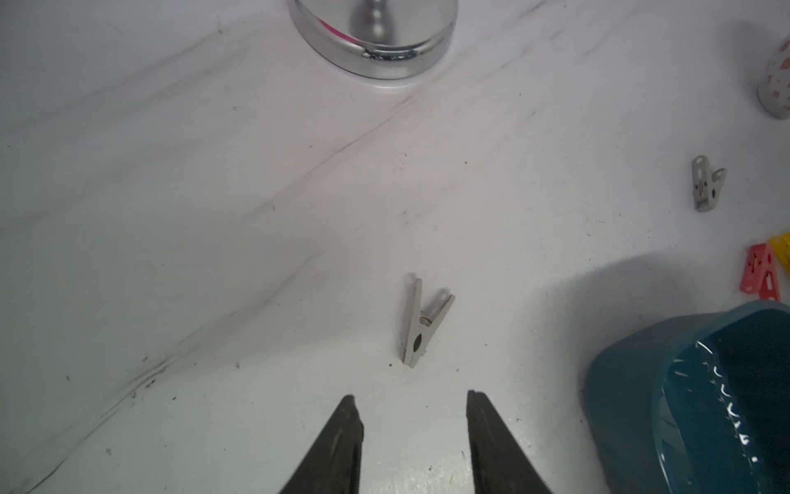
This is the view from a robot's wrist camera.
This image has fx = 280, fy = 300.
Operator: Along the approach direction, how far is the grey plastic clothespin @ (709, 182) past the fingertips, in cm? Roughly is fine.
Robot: 22 centimeters or so.
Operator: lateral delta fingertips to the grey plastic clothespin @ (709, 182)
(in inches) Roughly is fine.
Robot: That's 12 inches right.
